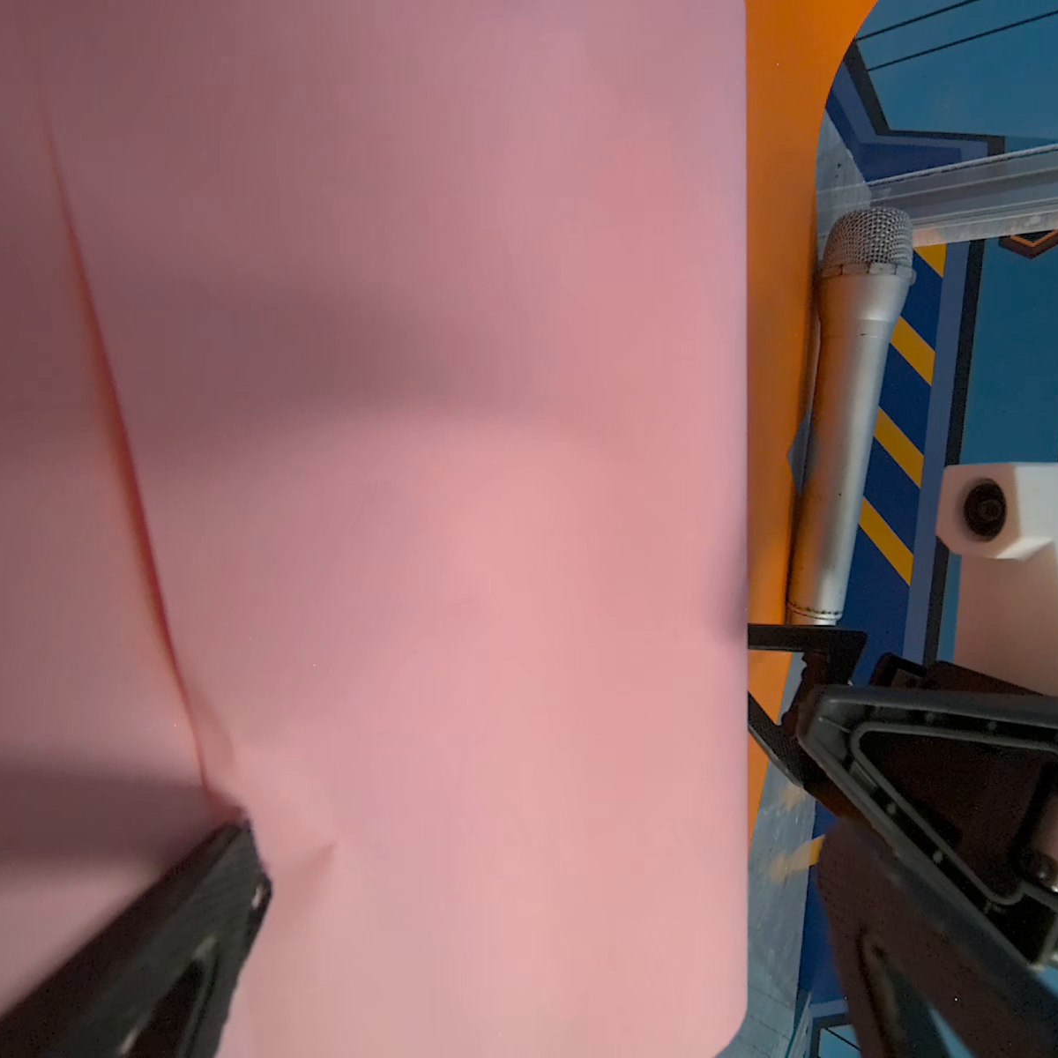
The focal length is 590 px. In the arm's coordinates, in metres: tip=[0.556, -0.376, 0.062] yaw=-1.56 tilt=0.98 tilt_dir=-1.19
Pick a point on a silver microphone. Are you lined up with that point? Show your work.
Silver microphone: at (868, 248)
Spot straight below the gripper: (401, 782)
Gap right in the picture ≈ 0.299 m
Gap up in the picture ≈ 0.146 m
Picture right, in the arm's axes = (cos(yaw), sin(yaw)) = (cos(-1.56), sin(-1.56)) = (0.011, -1.000)
Picture up, in the arm's axes = (-sin(yaw), cos(yaw)) = (1.000, 0.011)
Move = gap right × picture right + gap up × picture up = 0.299 × (0.011, -1.000) + 0.146 × (1.000, 0.011) = (0.149, -0.297) m
New position = tip + move = (0.556, -0.376) + (0.149, -0.297) = (0.705, -0.673) m
Length of the move = √(0.149² + (-0.297)²) = 0.332 m
Lined up (within 0.02 m)? 0.332 ≥ 0.02, so no
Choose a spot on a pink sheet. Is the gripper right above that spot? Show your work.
Pink sheet: at (227, 324)
Spot straight below the gripper: (401, 782)
Gap right in the picture ≈ -0.024 m
Gap up in the picture ≈ 0.077 m
Picture right, in the arm's axes = (cos(yaw), sin(yaw)) = (cos(-1.56), sin(-1.56)) = (0.011, -1.000)
Picture up, in the arm's axes = (-sin(yaw), cos(yaw)) = (1.000, 0.011)
Move = gap right × picture right + gap up × picture up = -0.024 × (0.011, -1.000) + 0.077 × (1.000, 0.011) = (0.077, 0.025) m
New position = tip + move = (0.556, -0.376) + (0.077, 0.025) = (0.633, -0.351) m
Length of the move = √(0.077² + 0.025²) = 0.081 m
Lined up (within 0.02 m)? 0.081 ≥ 0.02, so no
